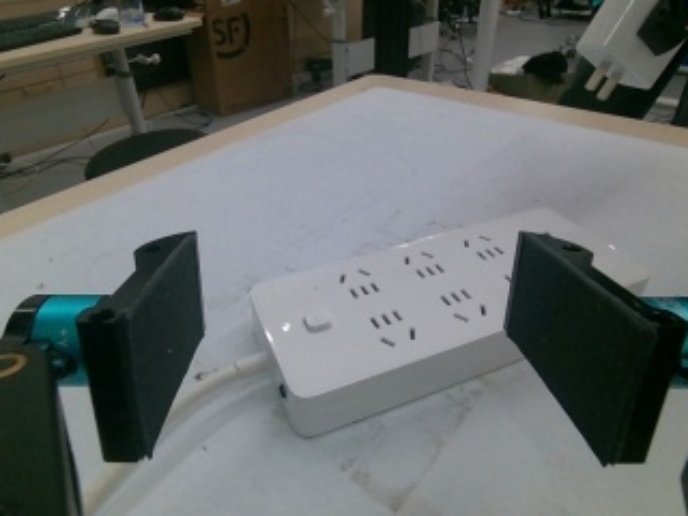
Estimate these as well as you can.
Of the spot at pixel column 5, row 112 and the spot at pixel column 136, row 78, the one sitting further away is the spot at pixel column 136, row 78.
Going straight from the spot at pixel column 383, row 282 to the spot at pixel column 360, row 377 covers 3 in.
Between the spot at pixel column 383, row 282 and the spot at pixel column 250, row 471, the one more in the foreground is the spot at pixel column 250, row 471.
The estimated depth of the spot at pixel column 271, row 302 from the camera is 10 in.
